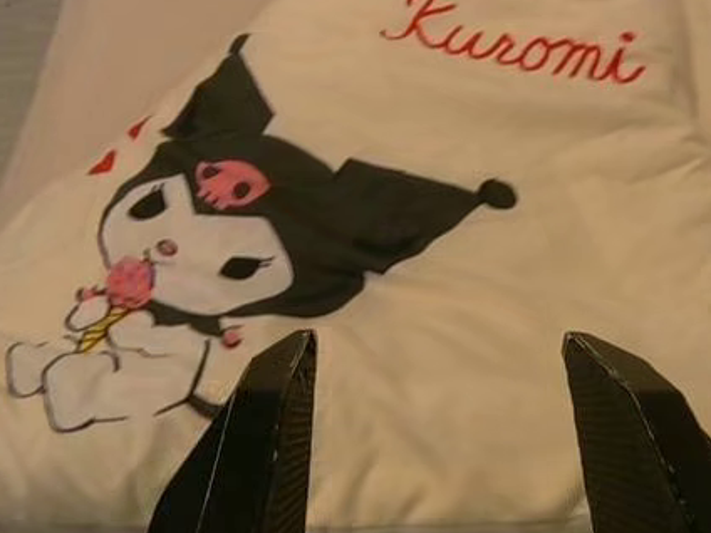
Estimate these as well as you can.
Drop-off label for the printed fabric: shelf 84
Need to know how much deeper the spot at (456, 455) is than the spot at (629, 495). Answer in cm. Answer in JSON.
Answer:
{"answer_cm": 16.8}
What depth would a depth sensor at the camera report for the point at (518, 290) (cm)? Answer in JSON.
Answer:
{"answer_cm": 30.5}
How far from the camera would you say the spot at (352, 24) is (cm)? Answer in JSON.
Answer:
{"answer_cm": 41.6}
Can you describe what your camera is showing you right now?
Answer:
I see cream-coloured fabric with a cartoon character in a black, pointed hood eating a pink ice cream cone, and the name Kuromi in red script near the top. The two dark jaws of my gripper are open at the bottom of the view.
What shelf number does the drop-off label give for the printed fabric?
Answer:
Shelf 84
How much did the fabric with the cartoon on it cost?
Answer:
I can't tell its price from a photo.
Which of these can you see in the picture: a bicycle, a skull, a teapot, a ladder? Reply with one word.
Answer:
Skull
